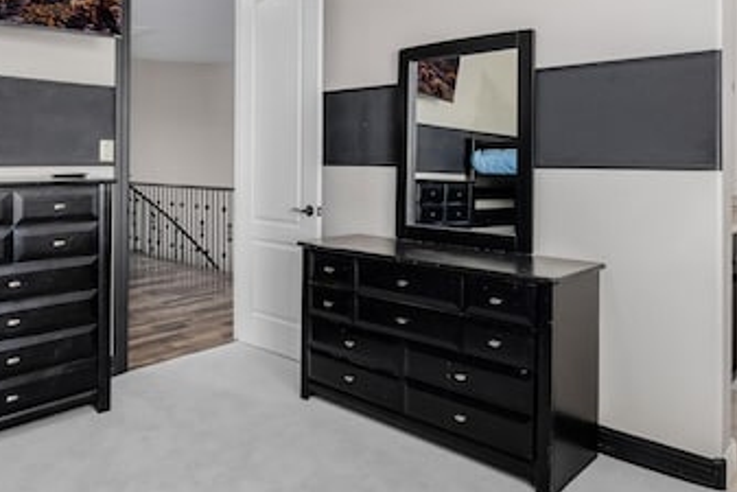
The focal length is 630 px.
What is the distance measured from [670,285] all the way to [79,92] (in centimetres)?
312

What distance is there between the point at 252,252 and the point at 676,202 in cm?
272

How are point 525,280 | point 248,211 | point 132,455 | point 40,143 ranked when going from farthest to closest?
point 248,211, point 40,143, point 132,455, point 525,280

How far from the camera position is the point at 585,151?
2.64 metres

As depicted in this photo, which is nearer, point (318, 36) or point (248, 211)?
point (318, 36)

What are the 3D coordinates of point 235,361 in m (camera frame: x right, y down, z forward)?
(-0.80, 0.68, 4.04)

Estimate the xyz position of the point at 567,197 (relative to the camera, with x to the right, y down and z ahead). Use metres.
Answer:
(0.88, -0.22, 2.73)

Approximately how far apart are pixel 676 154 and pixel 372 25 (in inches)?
73.9

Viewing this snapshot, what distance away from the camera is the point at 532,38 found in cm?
273

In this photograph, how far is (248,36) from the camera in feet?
13.5

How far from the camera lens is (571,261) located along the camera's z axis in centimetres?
270

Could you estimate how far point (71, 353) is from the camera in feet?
10.3

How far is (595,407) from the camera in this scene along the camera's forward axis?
2.71 meters

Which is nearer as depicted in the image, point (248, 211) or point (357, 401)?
point (357, 401)

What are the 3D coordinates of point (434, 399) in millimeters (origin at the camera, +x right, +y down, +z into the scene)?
(288, 633, 2775)

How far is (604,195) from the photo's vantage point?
2.61 meters

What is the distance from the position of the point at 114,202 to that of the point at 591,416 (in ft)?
8.91

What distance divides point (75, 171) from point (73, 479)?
5.35 feet

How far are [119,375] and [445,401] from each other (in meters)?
2.03

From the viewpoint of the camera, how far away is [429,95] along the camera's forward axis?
3.20m

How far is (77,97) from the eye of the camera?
3464mm

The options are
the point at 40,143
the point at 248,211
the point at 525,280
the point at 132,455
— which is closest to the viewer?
the point at 525,280

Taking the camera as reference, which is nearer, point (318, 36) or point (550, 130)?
point (550, 130)
